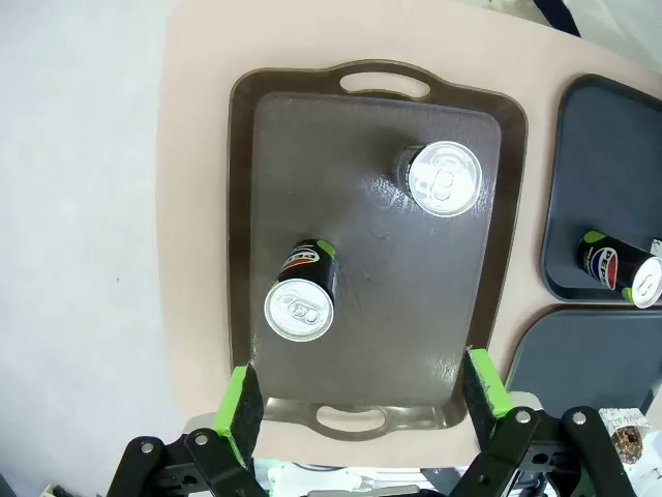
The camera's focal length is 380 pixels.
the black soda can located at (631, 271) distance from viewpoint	0.27 m
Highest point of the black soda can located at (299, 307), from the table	0.12 m
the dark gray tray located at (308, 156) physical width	0.28 m
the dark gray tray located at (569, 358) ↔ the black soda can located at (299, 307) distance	0.38 m
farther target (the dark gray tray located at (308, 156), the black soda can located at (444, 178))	the dark gray tray
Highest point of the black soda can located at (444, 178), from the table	0.12 m
